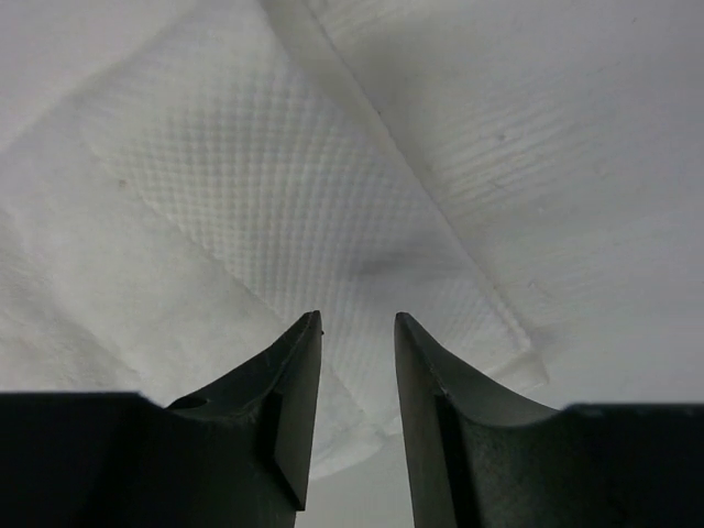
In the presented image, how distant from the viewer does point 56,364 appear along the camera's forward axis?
222mm

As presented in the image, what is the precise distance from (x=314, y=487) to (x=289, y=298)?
13.1cm

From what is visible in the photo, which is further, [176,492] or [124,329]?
[124,329]

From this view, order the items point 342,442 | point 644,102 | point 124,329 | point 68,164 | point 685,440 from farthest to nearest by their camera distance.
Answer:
point 342,442, point 124,329, point 68,164, point 644,102, point 685,440

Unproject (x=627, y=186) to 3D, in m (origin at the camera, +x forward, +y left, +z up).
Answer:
(0.160, -0.100, 0.032)

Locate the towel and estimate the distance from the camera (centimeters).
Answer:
[219,188], 17.2 centimeters

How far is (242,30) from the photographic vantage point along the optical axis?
145mm

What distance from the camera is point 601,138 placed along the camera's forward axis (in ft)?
0.50

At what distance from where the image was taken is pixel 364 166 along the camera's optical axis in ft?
0.54

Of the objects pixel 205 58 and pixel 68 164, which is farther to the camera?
pixel 68 164

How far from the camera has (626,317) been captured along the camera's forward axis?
0.609 feet

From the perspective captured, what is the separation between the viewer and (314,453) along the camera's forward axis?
0.24 meters

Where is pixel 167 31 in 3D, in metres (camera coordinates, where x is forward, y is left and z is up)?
(0.147, 0.066, 0.082)

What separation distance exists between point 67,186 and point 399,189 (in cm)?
13.6

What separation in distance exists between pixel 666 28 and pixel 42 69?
214 millimetres

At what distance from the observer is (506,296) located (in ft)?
0.61

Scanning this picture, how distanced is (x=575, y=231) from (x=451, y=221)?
49 mm

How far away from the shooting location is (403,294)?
188 millimetres
